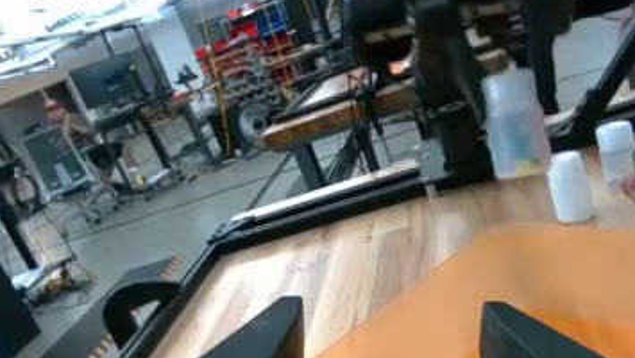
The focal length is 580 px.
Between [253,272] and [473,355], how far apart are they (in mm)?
404

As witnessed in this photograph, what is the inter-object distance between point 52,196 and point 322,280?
5.10 meters

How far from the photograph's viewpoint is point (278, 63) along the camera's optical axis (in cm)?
459.7

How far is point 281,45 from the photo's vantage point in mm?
4692

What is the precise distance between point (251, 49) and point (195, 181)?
54.20 inches

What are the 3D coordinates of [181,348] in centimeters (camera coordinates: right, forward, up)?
(-14.7, 62.2, -18.4)

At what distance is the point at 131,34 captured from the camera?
544.2cm

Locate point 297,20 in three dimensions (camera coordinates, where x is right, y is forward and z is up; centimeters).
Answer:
(-14.4, 459.4, 120.8)

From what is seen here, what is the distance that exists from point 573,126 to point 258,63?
4.15 m

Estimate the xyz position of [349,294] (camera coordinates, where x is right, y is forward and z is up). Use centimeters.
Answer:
(3.4, 59.1, -12.0)

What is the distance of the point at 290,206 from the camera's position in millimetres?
925

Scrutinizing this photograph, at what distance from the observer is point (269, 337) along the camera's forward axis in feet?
0.28

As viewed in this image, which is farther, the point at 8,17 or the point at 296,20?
the point at 8,17

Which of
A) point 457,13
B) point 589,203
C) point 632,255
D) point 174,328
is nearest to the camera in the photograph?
point 632,255

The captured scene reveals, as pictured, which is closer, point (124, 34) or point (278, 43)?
point (278, 43)

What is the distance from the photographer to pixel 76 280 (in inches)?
157.52

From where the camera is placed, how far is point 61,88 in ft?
17.58

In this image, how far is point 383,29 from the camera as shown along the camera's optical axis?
0.40m

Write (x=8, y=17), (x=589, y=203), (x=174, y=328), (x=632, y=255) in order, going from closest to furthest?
(x=632, y=255) < (x=589, y=203) < (x=174, y=328) < (x=8, y=17)

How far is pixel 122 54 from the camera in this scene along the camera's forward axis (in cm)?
541.5

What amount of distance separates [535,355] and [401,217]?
2.243 feet

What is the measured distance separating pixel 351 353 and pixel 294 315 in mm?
288

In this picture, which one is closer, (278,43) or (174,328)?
(174,328)
